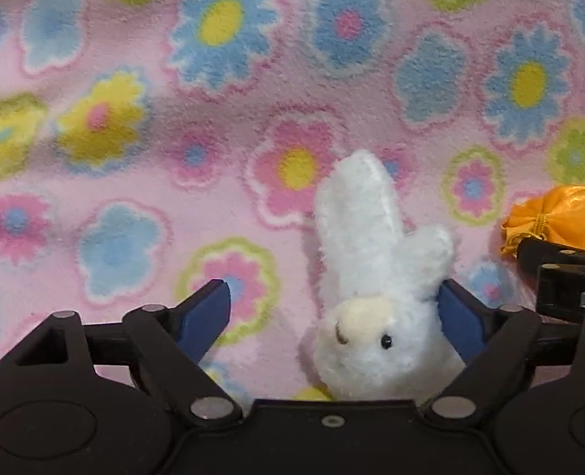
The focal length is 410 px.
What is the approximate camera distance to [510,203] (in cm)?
23.5

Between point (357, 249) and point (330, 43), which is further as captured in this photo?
point (330, 43)

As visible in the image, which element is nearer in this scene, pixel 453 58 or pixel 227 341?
pixel 227 341

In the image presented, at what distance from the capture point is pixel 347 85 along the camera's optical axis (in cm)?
21.2

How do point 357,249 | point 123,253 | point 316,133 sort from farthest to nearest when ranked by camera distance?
point 316,133, point 123,253, point 357,249

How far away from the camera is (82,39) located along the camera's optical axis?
0.669ft

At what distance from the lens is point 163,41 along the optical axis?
0.203 meters

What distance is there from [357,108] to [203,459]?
20.2 cm

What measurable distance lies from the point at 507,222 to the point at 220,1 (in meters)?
0.204

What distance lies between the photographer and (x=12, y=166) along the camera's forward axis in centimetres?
19.5

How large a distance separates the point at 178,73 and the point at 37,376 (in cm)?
17.9

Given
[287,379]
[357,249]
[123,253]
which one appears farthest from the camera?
[123,253]

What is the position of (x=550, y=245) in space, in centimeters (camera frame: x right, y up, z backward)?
(12.0, -0.7, -16.5)

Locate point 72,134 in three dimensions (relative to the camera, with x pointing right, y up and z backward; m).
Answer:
(-0.123, 0.053, -0.198)

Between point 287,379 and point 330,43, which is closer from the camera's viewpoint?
point 287,379

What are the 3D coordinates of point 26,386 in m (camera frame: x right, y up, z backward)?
(-0.050, -0.029, -0.061)

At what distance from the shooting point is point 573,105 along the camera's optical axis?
214 mm

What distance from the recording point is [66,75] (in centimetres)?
20.6

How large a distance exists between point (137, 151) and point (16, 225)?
0.269 ft

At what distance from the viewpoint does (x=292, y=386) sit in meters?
0.172

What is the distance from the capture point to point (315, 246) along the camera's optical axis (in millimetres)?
216

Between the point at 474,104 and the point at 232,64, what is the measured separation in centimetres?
14.5
